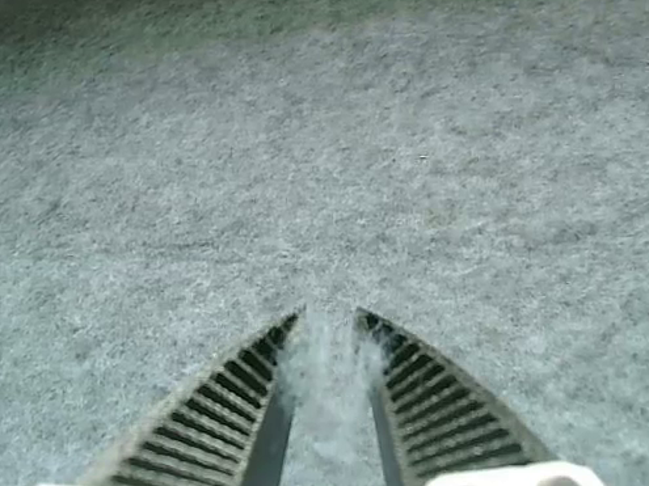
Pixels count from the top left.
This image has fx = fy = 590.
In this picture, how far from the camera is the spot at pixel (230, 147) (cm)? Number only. 27.6
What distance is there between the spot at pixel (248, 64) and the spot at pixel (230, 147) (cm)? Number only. 5.7
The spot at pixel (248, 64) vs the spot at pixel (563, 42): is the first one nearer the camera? No
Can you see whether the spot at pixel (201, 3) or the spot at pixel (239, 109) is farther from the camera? spot at pixel (201, 3)
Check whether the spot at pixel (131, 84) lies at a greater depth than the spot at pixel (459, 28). Yes
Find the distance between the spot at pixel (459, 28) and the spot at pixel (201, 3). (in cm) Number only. 16.2
